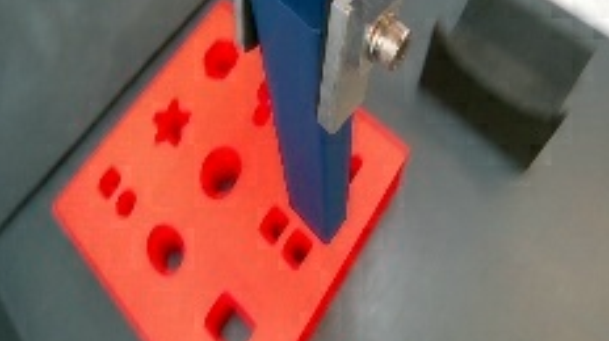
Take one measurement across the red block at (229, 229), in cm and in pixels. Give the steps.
True span ~ 23.0 cm
Edge pixels: (112, 134), (324, 305)
Span in pixels = sqrt((324 - 112)**2 + (305 - 134)**2) = 272 px
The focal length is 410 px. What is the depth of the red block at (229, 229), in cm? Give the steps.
Distance = focal length * true span / span in pixels = 410 * 23.0 / 272 = 34.7 cm
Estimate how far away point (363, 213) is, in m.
0.338
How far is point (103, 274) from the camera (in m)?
0.344
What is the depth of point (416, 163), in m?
0.401
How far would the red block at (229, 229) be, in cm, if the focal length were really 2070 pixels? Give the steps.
Distance = focal length * true span / span in pixels = 2070 * 23.0 / 272 = 175.0 cm
